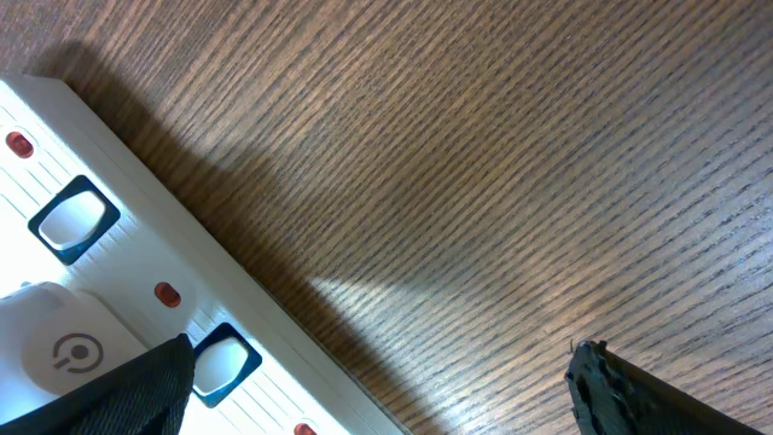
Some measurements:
Depth aside, aligning with the rocker switch at (x=226, y=364) needs a move of 4.3 cm left and 1.1 cm down.
To reach the socket at (x=134, y=259), the hand has to go left.
The distance between the lens and the socket at (x=134, y=259) is 10.4 cm.
In camera coordinates, the rocker switch at (x=226, y=364) has a depth of 10.8 cm.
